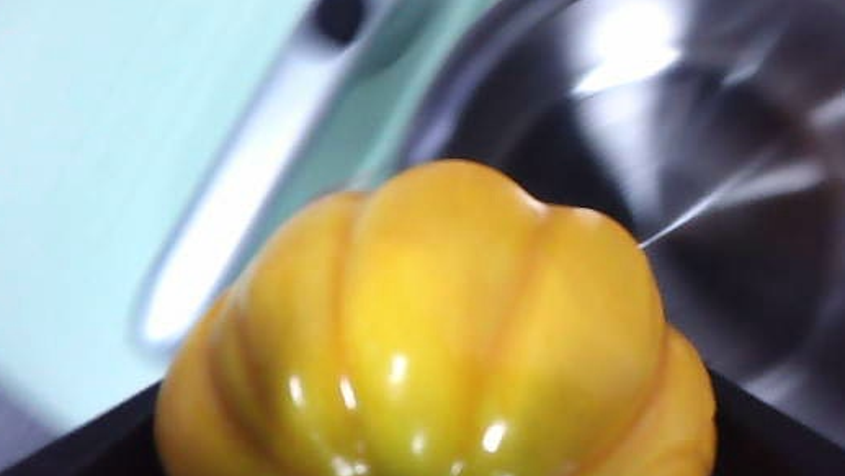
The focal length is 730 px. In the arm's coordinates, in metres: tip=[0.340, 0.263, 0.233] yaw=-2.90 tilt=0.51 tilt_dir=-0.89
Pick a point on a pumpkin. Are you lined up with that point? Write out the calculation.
Pumpkin: at (438, 390)
Spot straight below the gripper: (442, 392)
Gap right in the picture ≈ 0.009 m
Gap up in the picture ≈ 0.007 m
Picture right, in the arm's axes = (cos(yaw), sin(yaw)) = (cos(-2.90), sin(-2.90)) = (-0.971, -0.239)
Picture up, in the arm's axes = (-sin(yaw), cos(yaw)) = (0.239, -0.971)
Move = gap right × picture right + gap up × picture up = 0.009 × (-0.971, -0.239) + 0.007 × (0.239, -0.971) = (-0.007, -0.009) m
Goal = tip + move = (0.340, 0.263) + (-0.007, -0.009) = (0.333, 0.254) m
Distance to move = √((-0.007)² + (-0.009)²) = 0.011 m
Lined up (within 0.02 m)? 0.011 < 0.02, so yes
